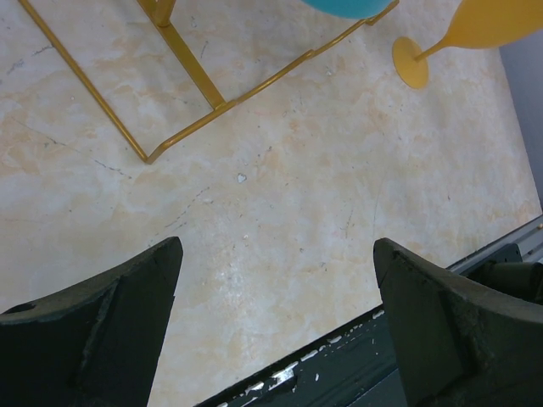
How much distance separates the camera from the surface at x=470, y=74? Tell me briefly.
About 54.1 centimetres from the camera.
What's the camera depth reading for the surface at x=181, y=93? Tell me briefly.
27.9 centimetres or so.
How far is the surface at x=257, y=23 from me, looking through this camera? Tell me briefly.
33.1 centimetres from the camera.
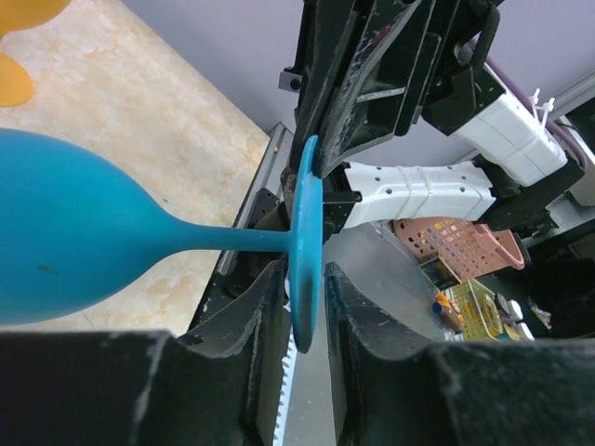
How much distance separates the camera from the surface at x=54, y=301? Tell me briefly.
About 12.5 centimetres from the camera.
What's the camera depth reading for the surface at x=509, y=119? Tell me briefly.
32.6 centimetres or so.
How far is the surface at x=230, y=21 from me, looking through this camera? Tell me briefly.
59.5 centimetres from the camera.
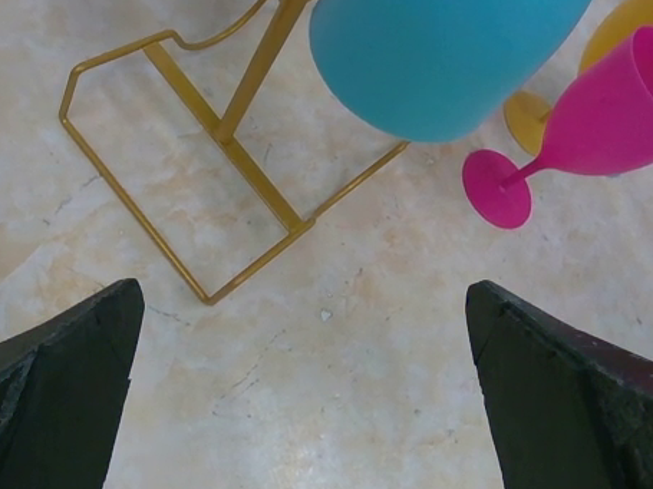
How much distance separates the camera from the surface at x=612, y=247? Tell me briefly.
About 53.6 centimetres from the camera.
What's the camera depth reading for the surface at x=642, y=471? Tell me briefly.
7.5 centimetres or so.
How far is the surface at x=448, y=178 from me, looking through this camera? Tell me briefly.
47.0 centimetres from the camera.
